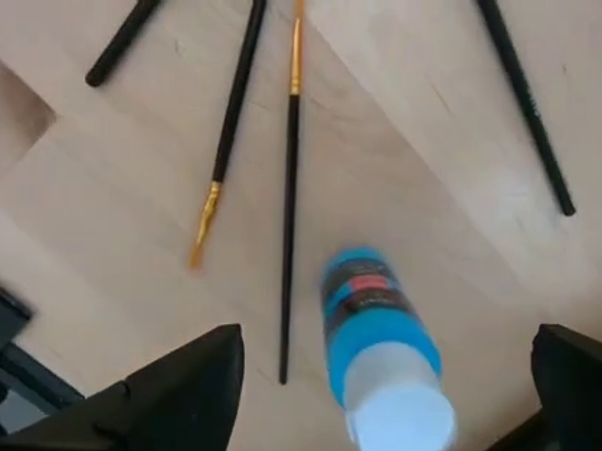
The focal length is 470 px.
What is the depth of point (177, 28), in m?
0.174
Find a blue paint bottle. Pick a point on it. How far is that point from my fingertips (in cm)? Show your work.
Where the fingertips would meet: at (386, 340), depth ≈ 10.9 cm
Blue paint bottle: at (375, 353), depth ≈ 13.2 cm
Forward = object depth − fingertip depth = 13.2 − 10.9 = 2.3 cm
Right of the fingertips ≈ -0.1 cm
Down from the fingertips ≈ 0.8 cm
Straight-line distance = √(forward² + right² + down²) = √(2.3² + (-0.1)² + 0.8²) = 2.4 cm
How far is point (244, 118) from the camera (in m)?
0.186
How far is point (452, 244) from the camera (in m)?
0.211
